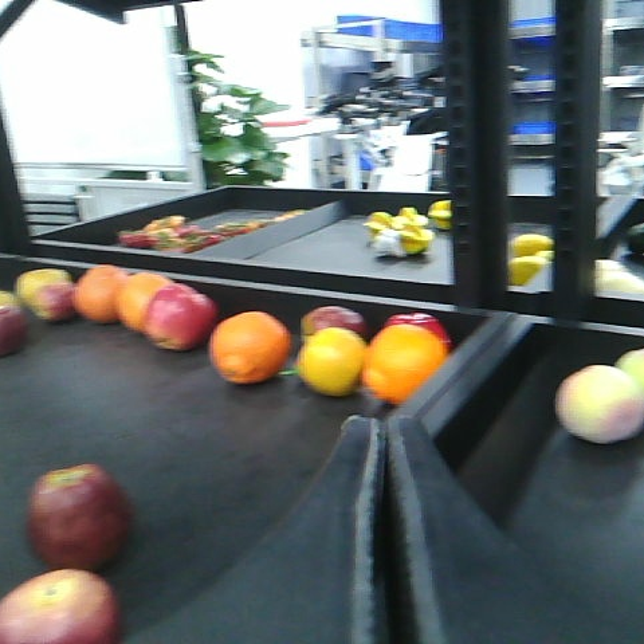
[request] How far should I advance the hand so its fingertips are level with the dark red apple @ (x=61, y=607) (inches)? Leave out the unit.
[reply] 8.3
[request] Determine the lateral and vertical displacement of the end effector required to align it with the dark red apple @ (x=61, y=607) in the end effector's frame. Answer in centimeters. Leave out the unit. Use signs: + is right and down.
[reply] [-19.0, 24.5]
